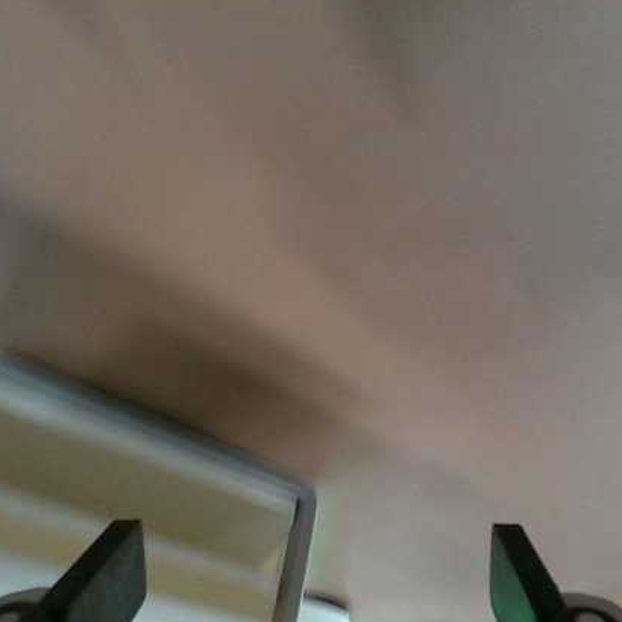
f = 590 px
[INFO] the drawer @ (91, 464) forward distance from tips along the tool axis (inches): 10
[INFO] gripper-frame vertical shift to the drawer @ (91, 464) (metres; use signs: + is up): -0.06
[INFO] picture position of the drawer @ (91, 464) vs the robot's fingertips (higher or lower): higher
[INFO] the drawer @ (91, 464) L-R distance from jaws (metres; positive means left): 0.18
